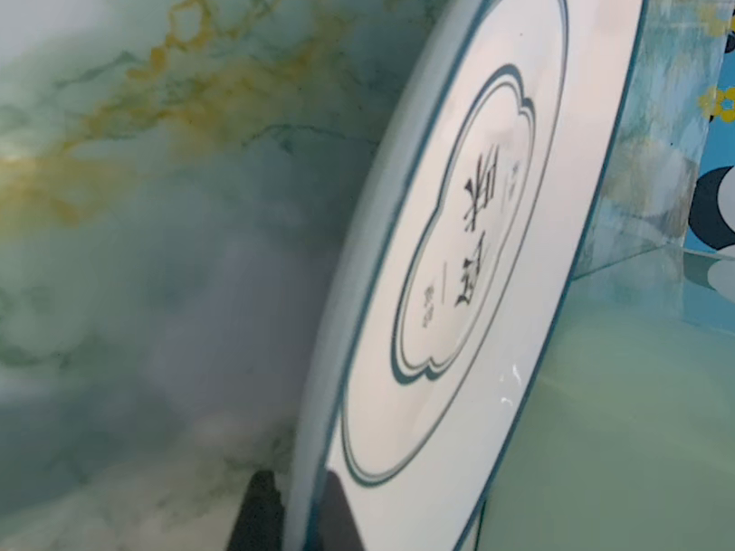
From the camera's point of view, how much farther is the point at (685, 365) than the white plate located at (493, 213)? Measure in centimetres. Round it.
By about 5 centimeters.

Distance of the point at (429, 271) from the lens? Measure in centimetres. Round it.
Looks like 15 centimeters.

quick check: the point at (731, 223) or the point at (10, 336) closer to cam?
The point at (10, 336) is in front.

